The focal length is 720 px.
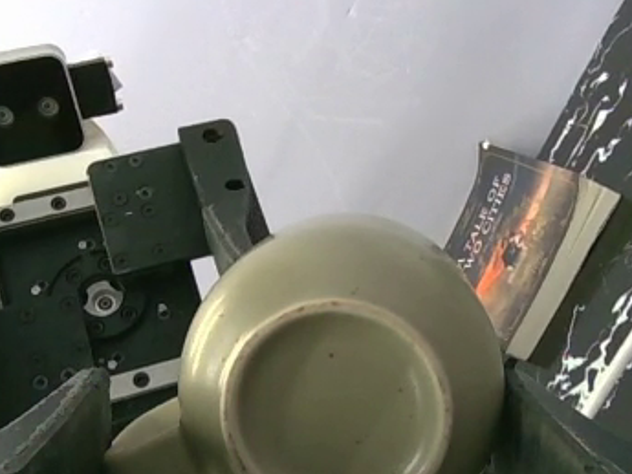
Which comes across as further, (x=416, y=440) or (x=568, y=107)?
(x=568, y=107)

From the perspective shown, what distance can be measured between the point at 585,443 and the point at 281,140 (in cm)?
63.2

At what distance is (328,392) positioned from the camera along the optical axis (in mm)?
118

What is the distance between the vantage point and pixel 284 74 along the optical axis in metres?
0.694

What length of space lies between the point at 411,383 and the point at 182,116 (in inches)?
24.13

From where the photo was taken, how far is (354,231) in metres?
0.129

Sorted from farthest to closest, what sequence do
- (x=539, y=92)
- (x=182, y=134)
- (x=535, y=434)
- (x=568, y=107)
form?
(x=539, y=92)
(x=568, y=107)
(x=182, y=134)
(x=535, y=434)

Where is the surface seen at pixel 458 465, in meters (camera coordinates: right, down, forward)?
(0.025, 0.040, 0.122)

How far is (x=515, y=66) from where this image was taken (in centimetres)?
70.6

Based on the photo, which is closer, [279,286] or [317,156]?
[279,286]

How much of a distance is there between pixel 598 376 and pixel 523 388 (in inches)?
15.13

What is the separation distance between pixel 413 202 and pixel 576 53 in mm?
208

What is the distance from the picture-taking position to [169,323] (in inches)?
10.96

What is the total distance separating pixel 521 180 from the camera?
635 millimetres

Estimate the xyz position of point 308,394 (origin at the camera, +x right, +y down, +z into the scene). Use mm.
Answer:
(-1, 26, 118)

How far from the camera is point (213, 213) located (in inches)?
9.88

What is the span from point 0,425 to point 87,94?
0.139 meters

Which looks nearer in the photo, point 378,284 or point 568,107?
point 378,284

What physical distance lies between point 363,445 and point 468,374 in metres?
0.022

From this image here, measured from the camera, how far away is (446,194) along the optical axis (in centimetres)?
74.5

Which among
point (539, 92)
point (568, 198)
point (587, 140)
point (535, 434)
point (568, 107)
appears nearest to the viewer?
point (535, 434)

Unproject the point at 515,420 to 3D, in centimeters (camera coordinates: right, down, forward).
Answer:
(3.5, 3.2, 12.2)

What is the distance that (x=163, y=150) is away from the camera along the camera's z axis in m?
0.286
